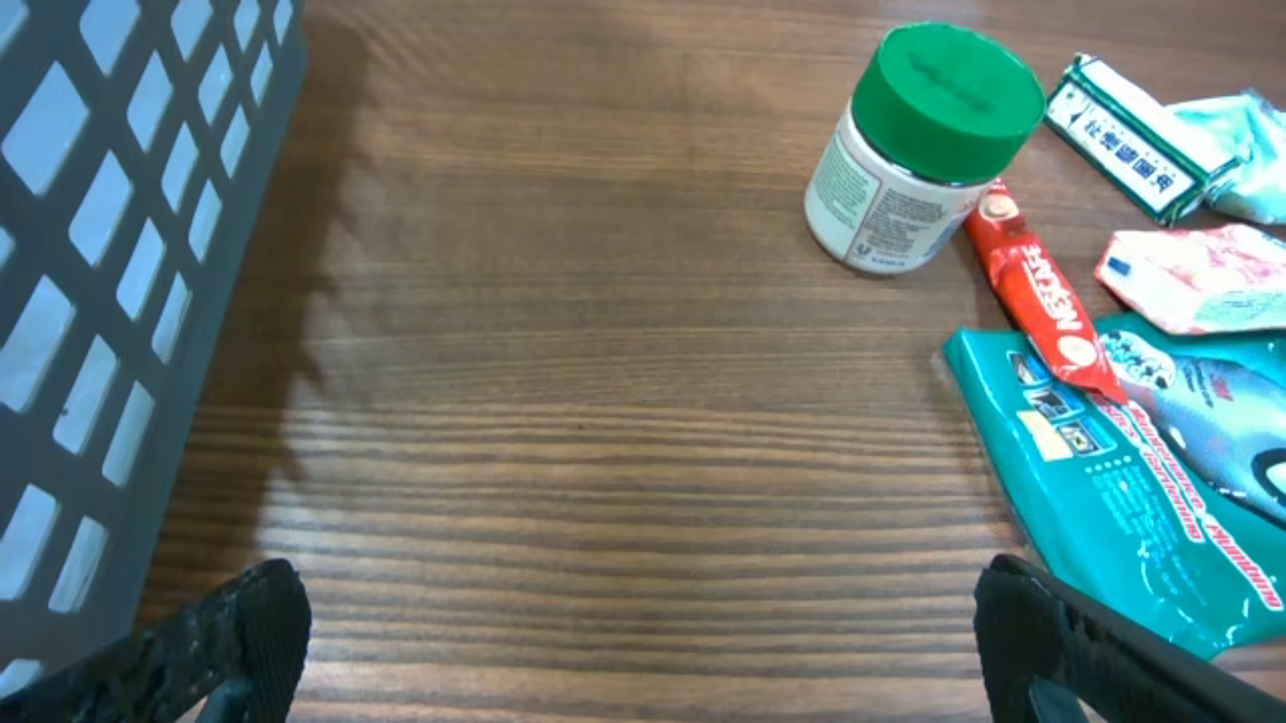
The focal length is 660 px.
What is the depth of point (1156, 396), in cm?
26.6
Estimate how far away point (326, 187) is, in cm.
28.1
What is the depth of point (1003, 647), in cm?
8.6
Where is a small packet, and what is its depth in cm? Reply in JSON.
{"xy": [1029, 282], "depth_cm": 28.7}
